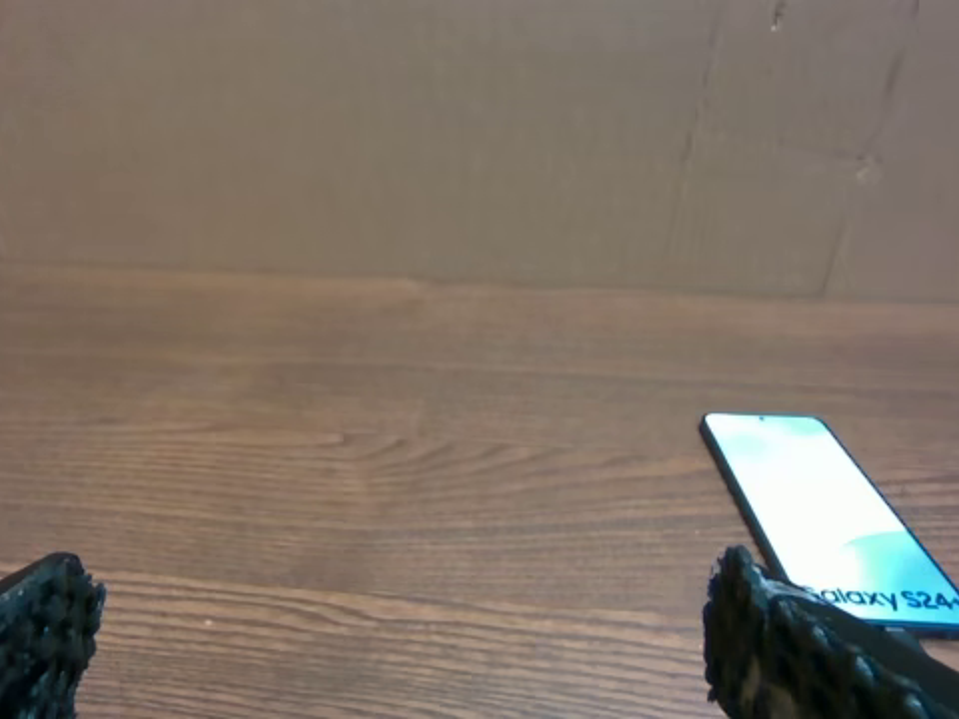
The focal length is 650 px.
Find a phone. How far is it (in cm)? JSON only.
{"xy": [840, 546], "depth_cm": 31.8}
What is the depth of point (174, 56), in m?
0.564
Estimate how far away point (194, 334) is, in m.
0.535
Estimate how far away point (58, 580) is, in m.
0.088
